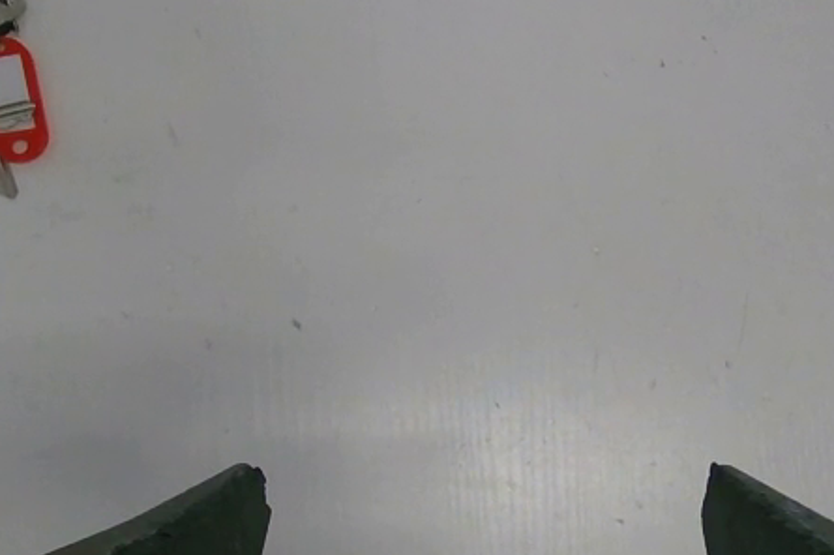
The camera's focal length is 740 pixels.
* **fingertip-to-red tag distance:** 26.9 centimetres.
